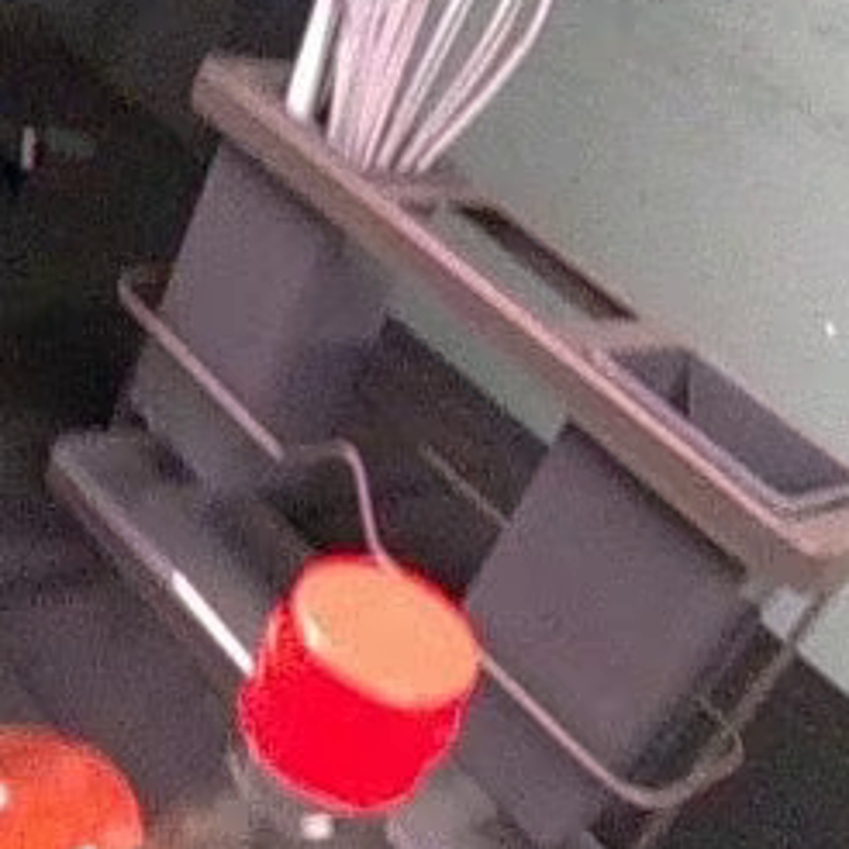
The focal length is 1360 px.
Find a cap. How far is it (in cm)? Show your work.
Location: (367, 660)
Edge pixels: (307, 791), (414, 578)
Size in the image = √((414 - 307)² + (791 - 578)²) = 238 px
Real size ≈ 3.5 cm
Distance from the camera = focal length · real size / size in the image = 1360 · 3.5 / 238 = 20.0 cm
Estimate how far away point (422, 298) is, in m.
1.06
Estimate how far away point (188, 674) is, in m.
0.43
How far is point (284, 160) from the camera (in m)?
0.39
